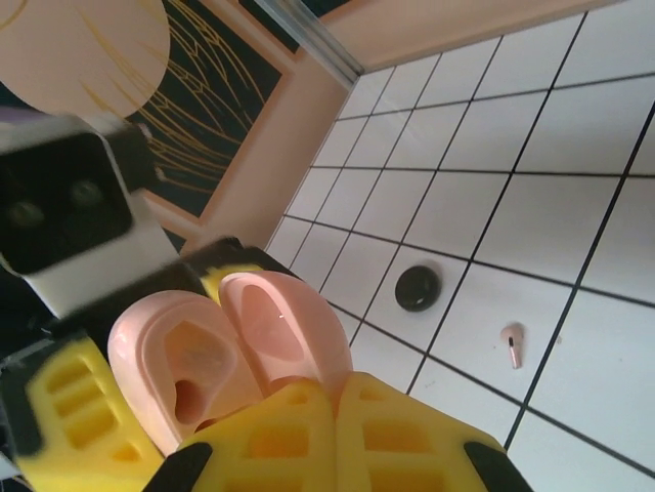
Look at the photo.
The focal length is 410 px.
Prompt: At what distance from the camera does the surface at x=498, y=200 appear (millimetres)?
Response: 403 millimetres

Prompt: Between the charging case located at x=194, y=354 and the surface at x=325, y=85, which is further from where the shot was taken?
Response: The surface at x=325, y=85

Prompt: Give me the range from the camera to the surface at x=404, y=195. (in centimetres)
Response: 51 centimetres

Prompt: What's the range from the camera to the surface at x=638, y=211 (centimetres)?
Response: 30 centimetres

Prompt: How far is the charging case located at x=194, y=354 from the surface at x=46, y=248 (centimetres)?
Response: 8 centimetres

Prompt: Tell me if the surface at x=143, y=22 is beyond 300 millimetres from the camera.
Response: Yes

